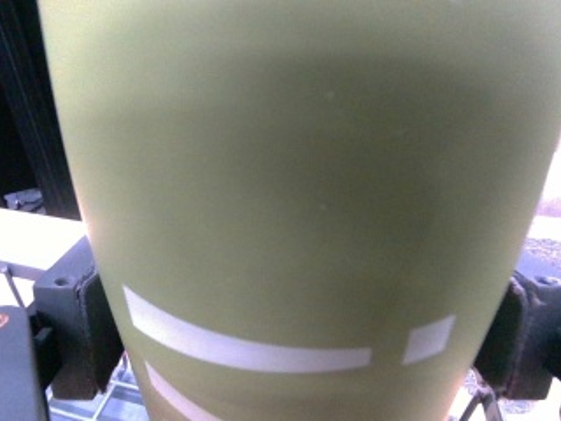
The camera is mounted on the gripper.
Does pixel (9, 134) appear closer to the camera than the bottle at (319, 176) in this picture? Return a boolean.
false
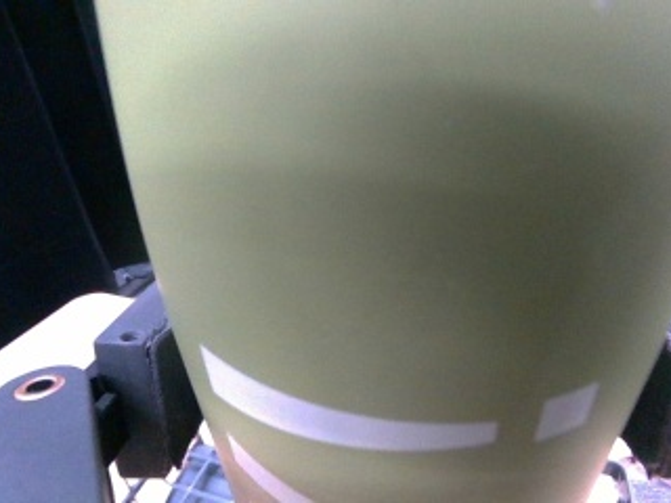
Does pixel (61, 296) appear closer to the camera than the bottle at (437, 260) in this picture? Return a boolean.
false
